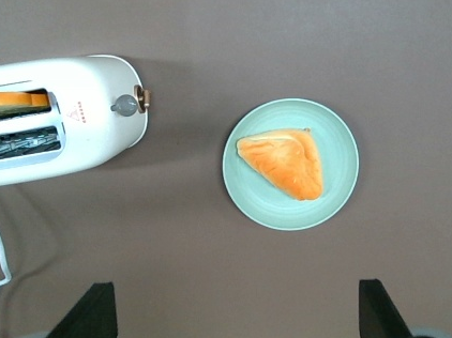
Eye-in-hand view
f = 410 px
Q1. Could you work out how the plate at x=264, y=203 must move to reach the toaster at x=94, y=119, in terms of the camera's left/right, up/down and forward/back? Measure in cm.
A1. 18.1 left, 12.1 up and 18.4 back

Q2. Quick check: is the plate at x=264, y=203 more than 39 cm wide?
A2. no

